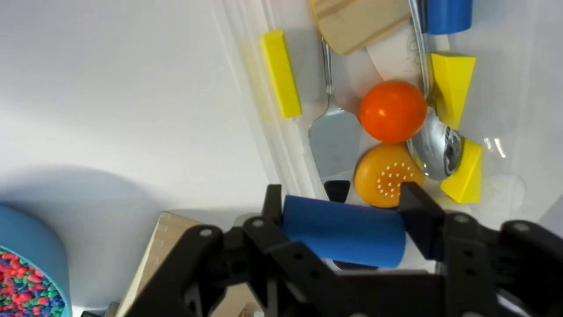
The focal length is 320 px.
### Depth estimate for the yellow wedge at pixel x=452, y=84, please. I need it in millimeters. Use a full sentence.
The distance from the camera to the yellow wedge at pixel x=452, y=84 is 263 mm.

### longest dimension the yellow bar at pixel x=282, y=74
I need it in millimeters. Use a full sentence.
The estimated length of the yellow bar at pixel x=282, y=74 is 69 mm.

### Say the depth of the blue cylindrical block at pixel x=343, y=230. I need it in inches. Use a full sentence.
The blue cylindrical block at pixel x=343, y=230 has a depth from the camera of 5.9 in.

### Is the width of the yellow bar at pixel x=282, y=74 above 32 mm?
nope

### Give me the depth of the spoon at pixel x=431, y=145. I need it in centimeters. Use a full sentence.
Relative to the camera, the spoon at pixel x=431, y=145 sits at a depth of 29.9 cm.

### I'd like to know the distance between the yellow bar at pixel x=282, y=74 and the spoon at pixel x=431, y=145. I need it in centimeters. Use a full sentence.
The distance of the yellow bar at pixel x=282, y=74 from the spoon at pixel x=431, y=145 is about 15.5 cm.

